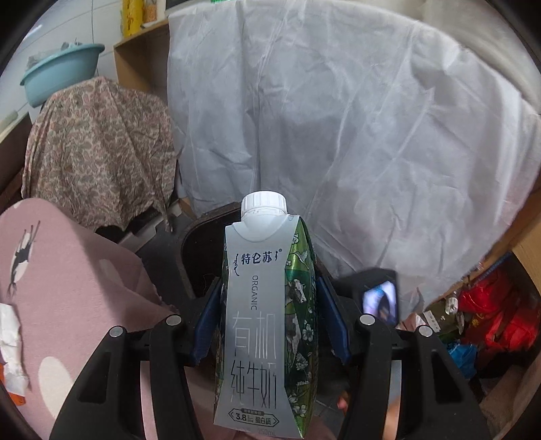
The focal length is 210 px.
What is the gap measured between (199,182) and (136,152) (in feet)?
1.01

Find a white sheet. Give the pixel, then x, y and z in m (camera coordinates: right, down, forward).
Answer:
[337,118], at (0.084, -0.136, 0.227)

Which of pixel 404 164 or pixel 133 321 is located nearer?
pixel 133 321

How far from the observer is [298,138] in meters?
0.28

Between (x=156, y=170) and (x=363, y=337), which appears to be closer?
(x=363, y=337)

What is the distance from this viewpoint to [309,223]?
35.0 centimetres

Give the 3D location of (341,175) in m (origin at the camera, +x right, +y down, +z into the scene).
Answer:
(0.094, -0.070, 0.262)

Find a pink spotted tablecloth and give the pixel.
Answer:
(68,270)

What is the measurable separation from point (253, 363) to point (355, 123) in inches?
10.12

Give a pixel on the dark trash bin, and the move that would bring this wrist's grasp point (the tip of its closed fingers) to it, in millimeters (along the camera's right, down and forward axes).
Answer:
(200, 237), offset (-132, -17, 238)

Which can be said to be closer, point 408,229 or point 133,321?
point 133,321

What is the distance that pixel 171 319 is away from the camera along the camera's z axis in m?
0.07

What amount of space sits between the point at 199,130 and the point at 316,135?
0.27 metres

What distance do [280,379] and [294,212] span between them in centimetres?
31.6

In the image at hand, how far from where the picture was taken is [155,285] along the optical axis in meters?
0.80

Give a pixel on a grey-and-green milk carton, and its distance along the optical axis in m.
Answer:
(266, 325), 0.083 m

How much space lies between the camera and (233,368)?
77mm

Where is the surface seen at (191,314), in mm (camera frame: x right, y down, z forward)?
(-36, 39, 82)

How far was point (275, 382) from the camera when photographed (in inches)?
2.77

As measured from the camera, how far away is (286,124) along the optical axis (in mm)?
278

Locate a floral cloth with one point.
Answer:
(97,149)

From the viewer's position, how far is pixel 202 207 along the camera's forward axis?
595 mm
